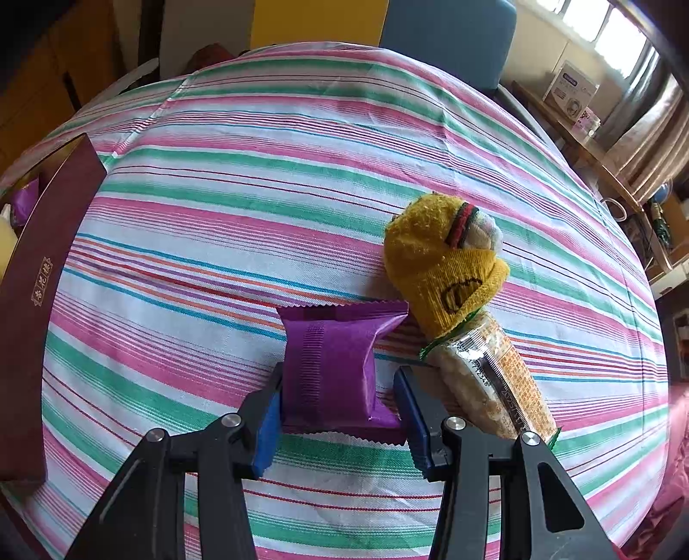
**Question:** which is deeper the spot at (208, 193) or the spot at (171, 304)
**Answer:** the spot at (208, 193)

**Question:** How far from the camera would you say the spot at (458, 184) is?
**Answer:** around 20.0 centimeters

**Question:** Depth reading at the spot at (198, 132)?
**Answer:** around 18.5 centimeters

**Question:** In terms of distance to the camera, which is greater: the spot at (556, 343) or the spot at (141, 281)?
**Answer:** the spot at (556, 343)

